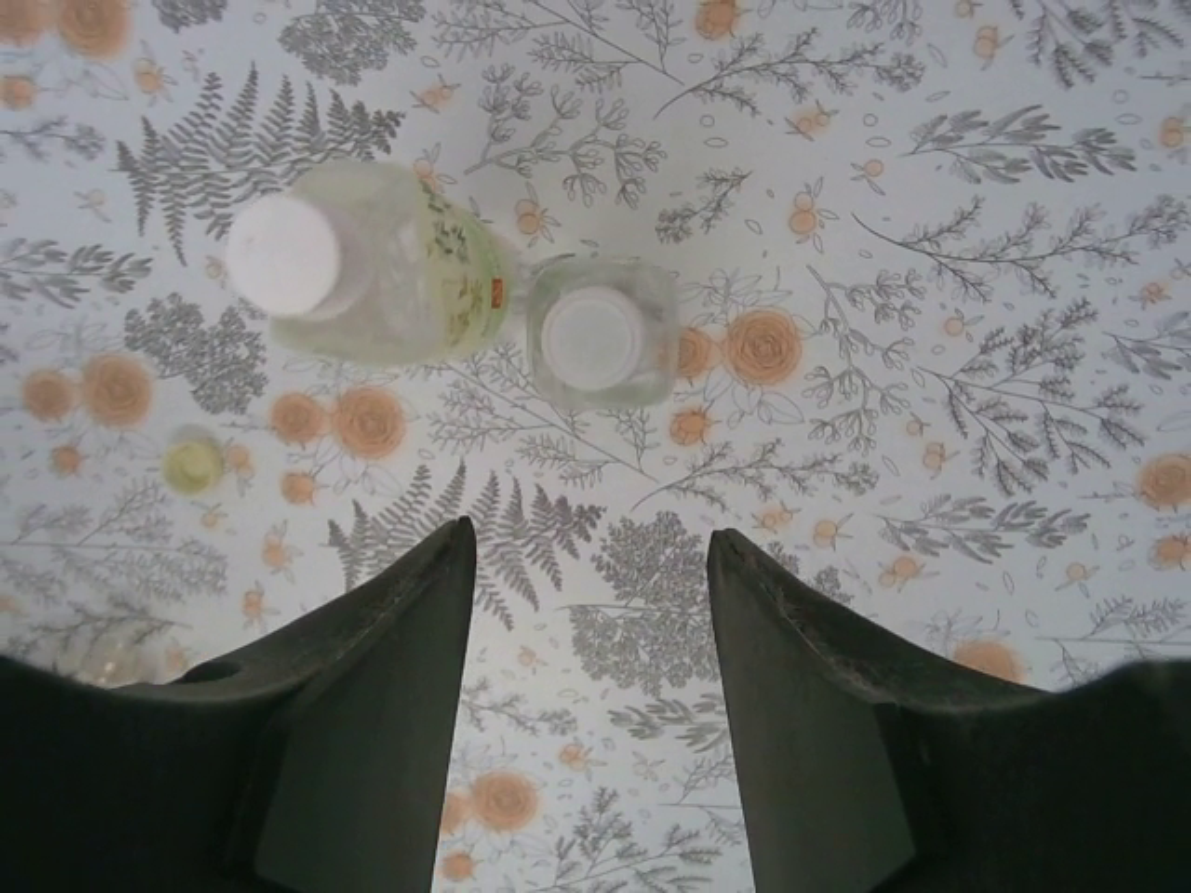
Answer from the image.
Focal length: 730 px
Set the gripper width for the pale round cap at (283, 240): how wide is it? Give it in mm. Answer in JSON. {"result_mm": 29}
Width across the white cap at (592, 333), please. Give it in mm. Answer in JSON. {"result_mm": 32}
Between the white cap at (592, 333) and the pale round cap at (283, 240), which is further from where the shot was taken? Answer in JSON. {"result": "white cap"}
